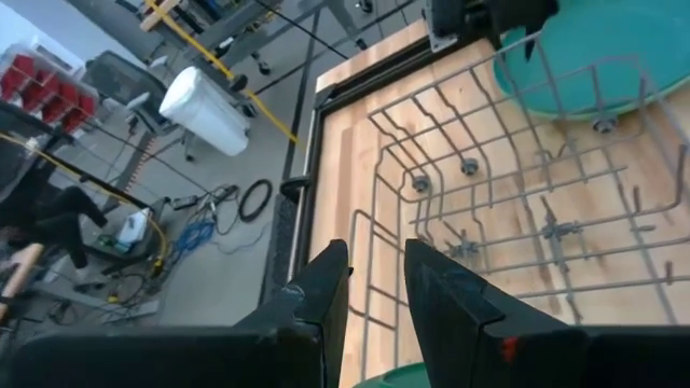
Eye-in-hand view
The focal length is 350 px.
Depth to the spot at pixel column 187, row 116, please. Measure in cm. 269 centimeters
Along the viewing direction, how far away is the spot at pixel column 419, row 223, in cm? 54 centimeters
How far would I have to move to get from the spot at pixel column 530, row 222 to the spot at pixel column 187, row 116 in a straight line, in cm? 277 centimeters
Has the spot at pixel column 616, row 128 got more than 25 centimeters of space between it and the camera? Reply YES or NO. YES
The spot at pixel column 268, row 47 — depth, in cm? 398 centimeters
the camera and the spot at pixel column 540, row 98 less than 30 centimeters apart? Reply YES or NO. NO
